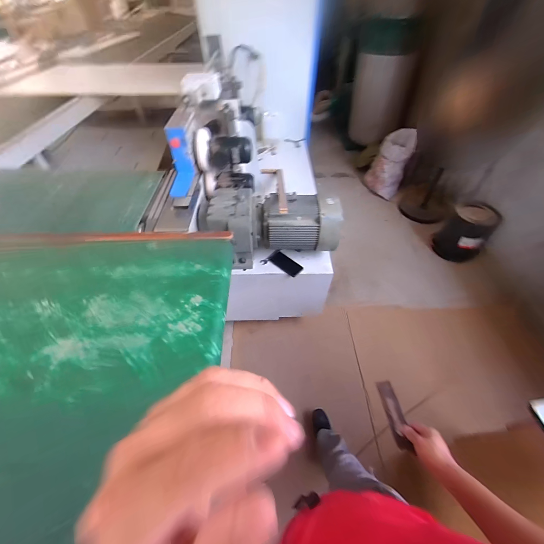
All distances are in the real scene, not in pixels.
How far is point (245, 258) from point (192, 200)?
389mm

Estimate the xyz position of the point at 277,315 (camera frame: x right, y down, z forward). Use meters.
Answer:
(0.036, 0.304, 1.761)

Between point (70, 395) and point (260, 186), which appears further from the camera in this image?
point (260, 186)

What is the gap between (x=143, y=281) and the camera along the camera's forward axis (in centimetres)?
87.1

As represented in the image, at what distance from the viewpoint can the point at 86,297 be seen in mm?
823

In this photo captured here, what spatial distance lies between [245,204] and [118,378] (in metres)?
0.85

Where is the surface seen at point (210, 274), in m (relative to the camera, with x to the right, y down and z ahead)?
(-0.216, 0.008, 0.885)

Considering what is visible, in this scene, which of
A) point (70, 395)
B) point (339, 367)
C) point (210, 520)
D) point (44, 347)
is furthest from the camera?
point (339, 367)

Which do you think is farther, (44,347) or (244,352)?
(244,352)

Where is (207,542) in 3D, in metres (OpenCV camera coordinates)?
(-0.023, 0.098, 0.091)

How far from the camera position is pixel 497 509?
16.75 inches

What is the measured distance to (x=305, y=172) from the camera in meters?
2.18

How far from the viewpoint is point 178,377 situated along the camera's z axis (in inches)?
26.22

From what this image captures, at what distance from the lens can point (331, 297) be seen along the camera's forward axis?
7.056ft

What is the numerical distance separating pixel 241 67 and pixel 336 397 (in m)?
2.80

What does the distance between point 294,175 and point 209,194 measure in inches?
42.30

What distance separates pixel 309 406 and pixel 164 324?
138.7cm

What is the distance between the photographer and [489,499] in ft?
1.44

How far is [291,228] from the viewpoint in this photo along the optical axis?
1.22m

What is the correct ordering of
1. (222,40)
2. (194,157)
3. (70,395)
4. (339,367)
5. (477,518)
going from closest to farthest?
(477,518), (70,395), (194,157), (339,367), (222,40)

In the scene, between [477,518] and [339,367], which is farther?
[339,367]

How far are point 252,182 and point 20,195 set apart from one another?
118.1 centimetres

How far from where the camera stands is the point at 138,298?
32.11 inches
